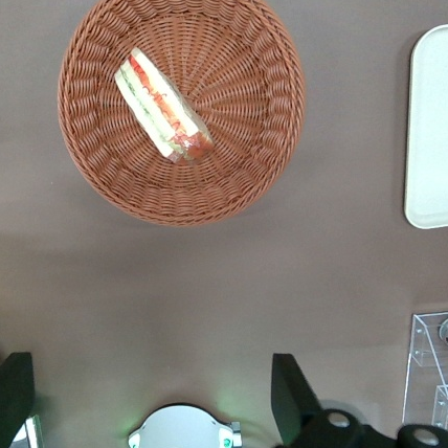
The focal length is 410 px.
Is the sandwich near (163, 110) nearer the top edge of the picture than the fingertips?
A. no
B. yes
B
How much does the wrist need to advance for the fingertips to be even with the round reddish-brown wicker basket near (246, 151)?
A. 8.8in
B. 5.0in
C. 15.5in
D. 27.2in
C
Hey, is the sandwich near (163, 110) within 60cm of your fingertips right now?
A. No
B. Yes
B
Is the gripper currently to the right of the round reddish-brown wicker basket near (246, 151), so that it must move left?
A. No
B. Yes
A
